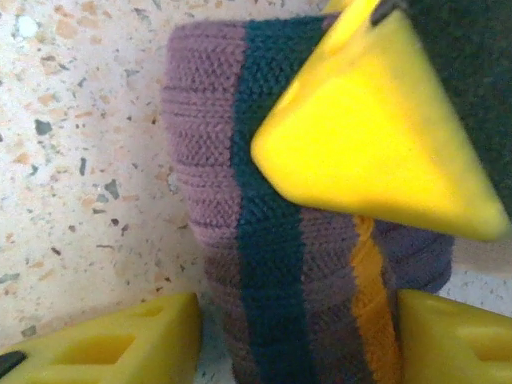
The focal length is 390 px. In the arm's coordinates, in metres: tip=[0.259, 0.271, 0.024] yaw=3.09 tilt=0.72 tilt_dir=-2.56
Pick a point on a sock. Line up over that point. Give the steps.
Sock: at (299, 277)
Going straight down, the gripper lands at: (294, 309)
Gap right in the picture ≈ -0.012 m
Gap up in the picture ≈ 0.015 m
Picture right, in the arm's axes = (cos(yaw), sin(yaw)) = (cos(3.09), sin(3.09)) = (-0.999, 0.052)
Picture up, in the arm's axes = (-sin(yaw), cos(yaw)) = (-0.052, -0.999)
Move = gap right · picture right + gap up · picture up = -0.012 · (-0.999, 0.052) + 0.015 · (-0.052, -0.999) = (0.011, -0.016) m
Target = tip + move = (0.259, 0.271) + (0.011, -0.016) = (0.270, 0.255) m
Length of the move = √(0.011² + (-0.016)²) = 0.019 m
Already lined up (within 0.02 m)? 0.019 < 0.02, so yes
